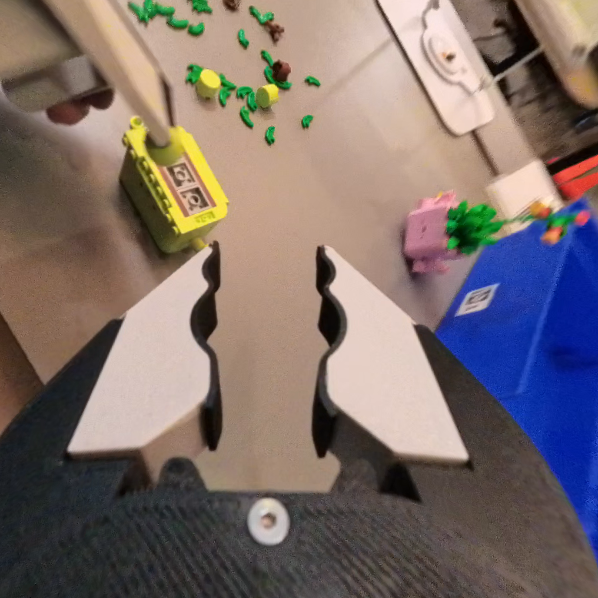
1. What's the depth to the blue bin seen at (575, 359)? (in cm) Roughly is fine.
~48 centimetres
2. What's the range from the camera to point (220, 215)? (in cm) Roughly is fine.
~20 centimetres
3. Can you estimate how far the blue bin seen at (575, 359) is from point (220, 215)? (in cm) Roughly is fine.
~49 centimetres
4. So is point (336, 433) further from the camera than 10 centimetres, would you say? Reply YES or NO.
NO
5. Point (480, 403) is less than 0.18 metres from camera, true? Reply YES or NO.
YES
